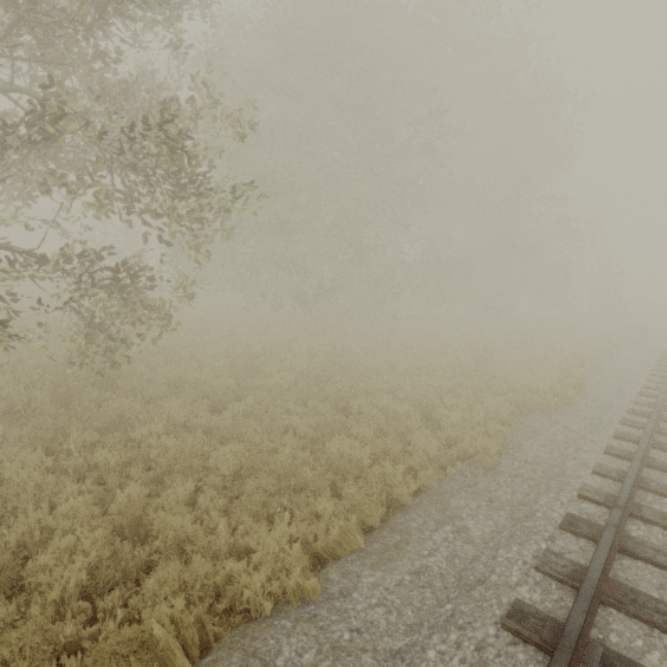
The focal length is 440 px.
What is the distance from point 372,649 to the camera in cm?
386

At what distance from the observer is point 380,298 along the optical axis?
884 inches

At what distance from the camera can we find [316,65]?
16.9 m

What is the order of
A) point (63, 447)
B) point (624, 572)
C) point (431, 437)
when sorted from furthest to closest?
1. point (431, 437)
2. point (63, 447)
3. point (624, 572)

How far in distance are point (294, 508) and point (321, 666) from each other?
2.70 m

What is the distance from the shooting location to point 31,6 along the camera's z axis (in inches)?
246

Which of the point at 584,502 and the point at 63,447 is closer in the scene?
the point at 584,502

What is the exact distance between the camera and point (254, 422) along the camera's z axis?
27.7 feet

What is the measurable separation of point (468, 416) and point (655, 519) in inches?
154

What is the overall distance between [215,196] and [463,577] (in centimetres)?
602

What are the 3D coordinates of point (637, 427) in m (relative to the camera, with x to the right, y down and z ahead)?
(5.87, 1.78, 9.32)

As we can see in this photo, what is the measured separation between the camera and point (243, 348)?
46.6 ft

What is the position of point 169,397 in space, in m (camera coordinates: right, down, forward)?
(-3.81, 1.45, 10.14)

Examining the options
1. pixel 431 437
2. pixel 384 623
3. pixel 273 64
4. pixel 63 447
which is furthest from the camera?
pixel 273 64

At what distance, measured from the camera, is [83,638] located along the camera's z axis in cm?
412

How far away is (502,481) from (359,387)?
4.80 metres

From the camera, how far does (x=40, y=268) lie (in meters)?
7.36

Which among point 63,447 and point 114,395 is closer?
point 63,447

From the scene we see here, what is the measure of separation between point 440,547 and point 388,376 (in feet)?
23.4

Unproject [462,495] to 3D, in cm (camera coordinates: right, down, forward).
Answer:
(174, 219, 645)

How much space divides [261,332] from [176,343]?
11.3 ft

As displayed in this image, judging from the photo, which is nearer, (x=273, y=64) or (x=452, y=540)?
(x=452, y=540)

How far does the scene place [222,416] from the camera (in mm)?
8884
